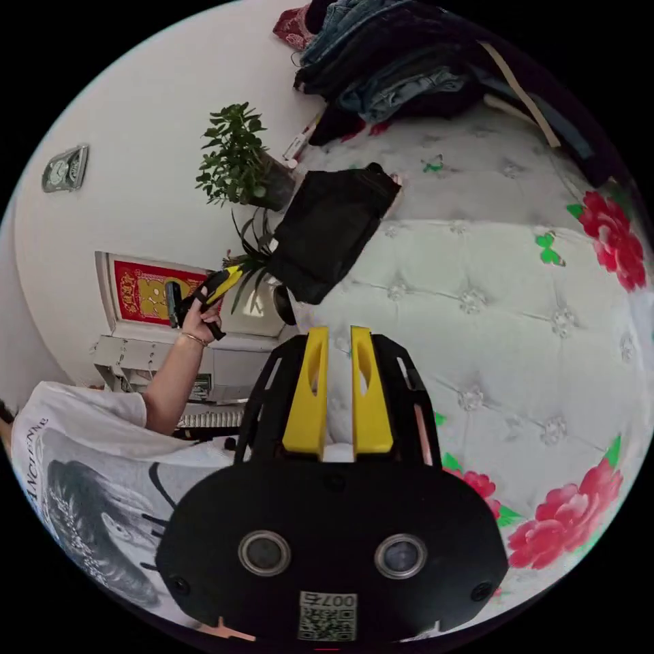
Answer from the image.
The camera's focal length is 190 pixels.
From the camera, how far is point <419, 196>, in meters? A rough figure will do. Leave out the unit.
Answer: 0.26
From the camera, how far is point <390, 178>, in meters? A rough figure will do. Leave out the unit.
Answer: 0.29
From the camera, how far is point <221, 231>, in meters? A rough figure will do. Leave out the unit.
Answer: 1.01
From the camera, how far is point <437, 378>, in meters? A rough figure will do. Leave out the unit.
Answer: 0.22
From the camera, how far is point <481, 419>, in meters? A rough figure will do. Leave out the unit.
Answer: 0.17
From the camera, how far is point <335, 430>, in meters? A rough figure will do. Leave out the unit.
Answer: 0.33
